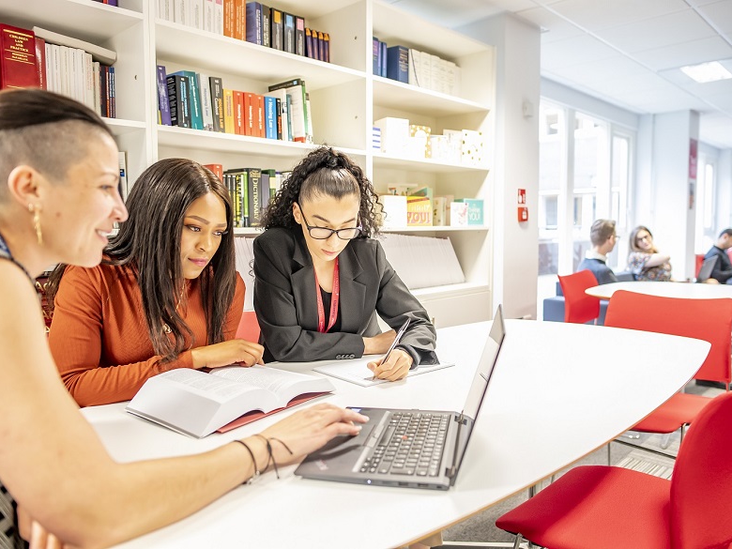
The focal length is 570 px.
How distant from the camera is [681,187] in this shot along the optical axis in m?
7.96

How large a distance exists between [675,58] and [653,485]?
540 centimetres

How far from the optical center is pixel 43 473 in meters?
0.69

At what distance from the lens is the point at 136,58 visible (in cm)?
255

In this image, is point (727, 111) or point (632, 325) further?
point (727, 111)

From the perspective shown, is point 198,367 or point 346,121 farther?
point 346,121

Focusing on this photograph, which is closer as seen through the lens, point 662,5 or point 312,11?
point 312,11

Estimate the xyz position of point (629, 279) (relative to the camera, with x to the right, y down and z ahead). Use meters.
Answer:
(2.82, 0.05, 6.01)

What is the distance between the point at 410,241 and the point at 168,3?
2.19 metres

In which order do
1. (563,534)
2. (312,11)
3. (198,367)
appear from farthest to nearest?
(312,11) → (198,367) → (563,534)

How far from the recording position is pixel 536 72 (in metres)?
4.80

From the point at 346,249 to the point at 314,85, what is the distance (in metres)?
1.85

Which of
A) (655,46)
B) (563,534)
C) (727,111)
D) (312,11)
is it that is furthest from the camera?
(727,111)

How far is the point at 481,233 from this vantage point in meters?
4.50

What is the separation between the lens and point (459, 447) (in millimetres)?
1061

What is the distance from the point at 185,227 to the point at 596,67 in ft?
18.0

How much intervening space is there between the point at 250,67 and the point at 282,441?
2637 millimetres

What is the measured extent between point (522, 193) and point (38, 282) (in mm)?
3645

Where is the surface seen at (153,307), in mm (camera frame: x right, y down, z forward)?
(-578, 89, 1559)

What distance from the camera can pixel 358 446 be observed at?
1078 mm

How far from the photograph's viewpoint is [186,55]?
2.95 metres

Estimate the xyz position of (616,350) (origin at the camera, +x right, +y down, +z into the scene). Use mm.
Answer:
(896, 272, 2014)

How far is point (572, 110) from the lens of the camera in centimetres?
683
